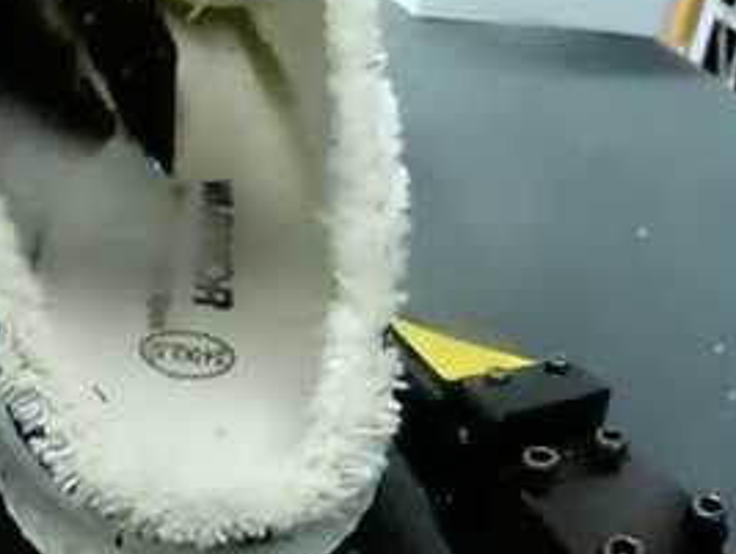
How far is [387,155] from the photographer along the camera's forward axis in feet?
0.329

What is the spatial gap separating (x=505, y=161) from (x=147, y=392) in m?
0.187

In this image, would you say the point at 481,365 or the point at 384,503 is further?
the point at 384,503

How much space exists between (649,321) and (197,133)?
159 millimetres

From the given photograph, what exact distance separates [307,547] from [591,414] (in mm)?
49

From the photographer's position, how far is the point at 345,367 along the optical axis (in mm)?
89

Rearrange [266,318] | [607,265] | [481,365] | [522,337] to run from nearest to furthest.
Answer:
[481,365], [266,318], [522,337], [607,265]

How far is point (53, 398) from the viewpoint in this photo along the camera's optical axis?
0.075 meters

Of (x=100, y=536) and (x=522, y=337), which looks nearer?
(x=100, y=536)

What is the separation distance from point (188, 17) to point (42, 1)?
0.152 feet

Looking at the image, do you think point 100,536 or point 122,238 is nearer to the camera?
point 100,536

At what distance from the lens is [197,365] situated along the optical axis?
0.348 ft

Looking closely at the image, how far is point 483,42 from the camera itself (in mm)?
355

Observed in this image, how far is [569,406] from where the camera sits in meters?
0.083

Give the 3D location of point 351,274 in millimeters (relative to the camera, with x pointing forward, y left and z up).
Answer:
(93, 3, 0)

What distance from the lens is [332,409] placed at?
0.287 feet

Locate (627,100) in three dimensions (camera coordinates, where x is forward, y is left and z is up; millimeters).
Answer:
(335, -171, 96)

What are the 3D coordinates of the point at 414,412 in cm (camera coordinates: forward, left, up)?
(9.9, -0.9, -2.3)

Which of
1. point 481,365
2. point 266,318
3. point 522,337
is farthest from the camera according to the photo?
point 522,337

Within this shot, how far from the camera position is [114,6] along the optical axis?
116 millimetres

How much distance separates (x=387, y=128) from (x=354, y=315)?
3.4 centimetres

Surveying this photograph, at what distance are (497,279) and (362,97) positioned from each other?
99 mm

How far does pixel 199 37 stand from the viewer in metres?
0.151
